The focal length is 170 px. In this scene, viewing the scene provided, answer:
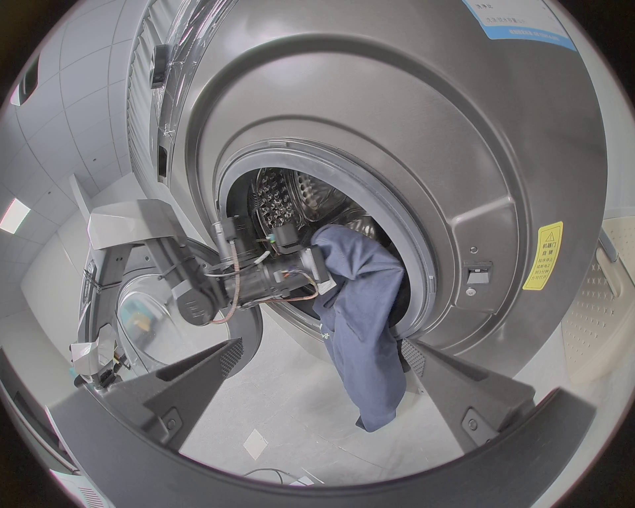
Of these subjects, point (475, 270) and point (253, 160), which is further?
point (253, 160)

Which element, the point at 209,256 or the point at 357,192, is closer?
the point at 357,192

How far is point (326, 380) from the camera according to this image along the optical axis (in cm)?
51.7

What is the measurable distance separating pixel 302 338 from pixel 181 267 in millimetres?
409

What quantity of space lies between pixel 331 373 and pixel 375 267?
52.5cm

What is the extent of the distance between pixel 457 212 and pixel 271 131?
0.479ft

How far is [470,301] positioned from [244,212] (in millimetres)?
322

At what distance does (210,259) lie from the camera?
312mm

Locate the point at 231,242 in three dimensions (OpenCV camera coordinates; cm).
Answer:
(-11.4, -1.5, 21.0)

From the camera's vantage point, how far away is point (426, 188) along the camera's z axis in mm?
90

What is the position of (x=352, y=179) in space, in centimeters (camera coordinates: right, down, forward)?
(2.2, -4.9, 10.7)

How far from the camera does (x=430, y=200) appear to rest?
93 mm

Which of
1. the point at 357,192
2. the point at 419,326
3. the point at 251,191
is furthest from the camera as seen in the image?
the point at 251,191

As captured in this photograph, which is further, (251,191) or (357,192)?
(251,191)

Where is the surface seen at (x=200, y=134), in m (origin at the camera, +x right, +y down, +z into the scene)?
(-0.139, -0.141, 0.153)

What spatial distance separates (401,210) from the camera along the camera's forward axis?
0.103m

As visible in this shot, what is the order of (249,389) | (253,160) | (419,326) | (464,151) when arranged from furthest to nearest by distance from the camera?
1. (249,389)
2. (419,326)
3. (253,160)
4. (464,151)

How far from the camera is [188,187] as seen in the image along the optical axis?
246 mm

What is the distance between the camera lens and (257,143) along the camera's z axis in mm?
127

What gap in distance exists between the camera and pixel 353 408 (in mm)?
398

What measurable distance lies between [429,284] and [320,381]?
589 millimetres

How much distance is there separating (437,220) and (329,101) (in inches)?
3.98

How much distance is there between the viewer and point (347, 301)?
224 millimetres
